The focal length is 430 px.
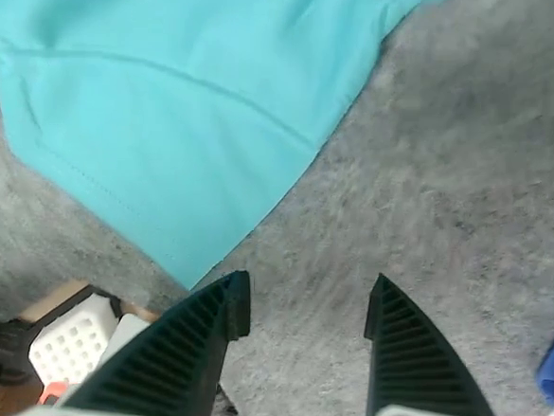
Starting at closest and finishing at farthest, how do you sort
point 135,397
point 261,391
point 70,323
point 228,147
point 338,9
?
point 135,397
point 338,9
point 228,147
point 70,323
point 261,391

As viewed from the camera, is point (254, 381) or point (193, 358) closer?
point (193, 358)

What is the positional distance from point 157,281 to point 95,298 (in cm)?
3.7

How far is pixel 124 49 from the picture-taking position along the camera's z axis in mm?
179

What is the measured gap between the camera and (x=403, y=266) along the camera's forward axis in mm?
217

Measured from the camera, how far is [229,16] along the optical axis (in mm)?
171

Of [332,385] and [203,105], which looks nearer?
[203,105]

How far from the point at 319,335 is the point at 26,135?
7.14 inches

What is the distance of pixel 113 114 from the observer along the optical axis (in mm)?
192

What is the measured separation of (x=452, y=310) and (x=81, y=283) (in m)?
0.202

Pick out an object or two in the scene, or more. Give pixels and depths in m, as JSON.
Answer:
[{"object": "shirt", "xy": [156, 101], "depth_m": 0.188}]

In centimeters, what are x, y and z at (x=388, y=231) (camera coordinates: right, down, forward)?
(5.5, 1.2, 20.9)

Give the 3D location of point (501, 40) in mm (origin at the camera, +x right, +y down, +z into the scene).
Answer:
(87, -65, 168)

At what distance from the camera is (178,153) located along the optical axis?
198 mm

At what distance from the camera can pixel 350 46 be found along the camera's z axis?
0.172m

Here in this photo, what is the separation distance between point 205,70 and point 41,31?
0.069 metres

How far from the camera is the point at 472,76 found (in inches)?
6.86

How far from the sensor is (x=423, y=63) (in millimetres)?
174
